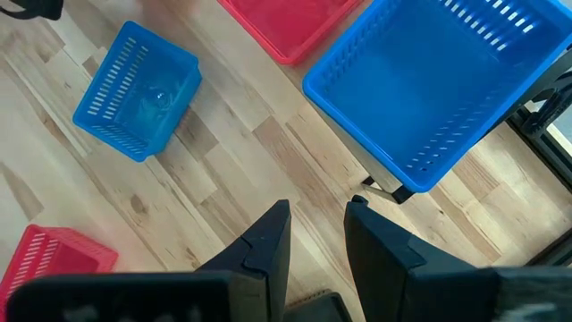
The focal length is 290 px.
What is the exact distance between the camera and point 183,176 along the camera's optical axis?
41.7 centimetres

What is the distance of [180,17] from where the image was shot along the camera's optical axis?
1.365 ft

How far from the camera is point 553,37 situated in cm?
20.0

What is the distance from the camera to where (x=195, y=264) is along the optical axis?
0.42 m

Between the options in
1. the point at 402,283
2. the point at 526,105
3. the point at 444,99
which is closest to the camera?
the point at 402,283

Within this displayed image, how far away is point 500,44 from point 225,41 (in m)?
0.33

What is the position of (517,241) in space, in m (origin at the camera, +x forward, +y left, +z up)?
(0.395, -0.313, -0.109)

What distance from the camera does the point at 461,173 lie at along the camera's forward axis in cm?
40.0

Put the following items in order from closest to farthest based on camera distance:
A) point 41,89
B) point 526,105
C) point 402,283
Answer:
point 402,283 → point 526,105 → point 41,89

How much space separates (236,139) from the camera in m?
0.41

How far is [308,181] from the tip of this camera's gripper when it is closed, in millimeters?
300

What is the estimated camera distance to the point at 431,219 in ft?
1.32

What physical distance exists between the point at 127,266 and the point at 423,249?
0.47m

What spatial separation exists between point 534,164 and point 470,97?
242 mm

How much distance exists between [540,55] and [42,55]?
60.5 cm

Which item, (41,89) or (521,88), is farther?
(41,89)

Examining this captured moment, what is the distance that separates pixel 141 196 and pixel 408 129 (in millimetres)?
370

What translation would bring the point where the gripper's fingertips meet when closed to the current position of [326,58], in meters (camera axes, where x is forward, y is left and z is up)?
(0.085, -0.014, 0.088)

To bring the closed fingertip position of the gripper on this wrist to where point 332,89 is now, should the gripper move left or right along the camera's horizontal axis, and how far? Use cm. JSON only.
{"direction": "right", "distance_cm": 2.6}

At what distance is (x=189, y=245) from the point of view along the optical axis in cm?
41.7

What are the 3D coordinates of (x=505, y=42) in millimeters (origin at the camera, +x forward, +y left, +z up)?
(231, -174, 96)

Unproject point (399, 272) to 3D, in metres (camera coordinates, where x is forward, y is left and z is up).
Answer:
(0.063, -0.024, -0.024)

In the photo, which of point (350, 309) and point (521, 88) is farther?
point (350, 309)

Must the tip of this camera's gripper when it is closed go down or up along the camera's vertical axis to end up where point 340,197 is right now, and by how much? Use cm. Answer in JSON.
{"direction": "down", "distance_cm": 3.1}

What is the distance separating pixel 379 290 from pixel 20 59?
0.59 meters

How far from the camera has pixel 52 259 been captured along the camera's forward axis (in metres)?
0.42

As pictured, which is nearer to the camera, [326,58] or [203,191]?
[326,58]
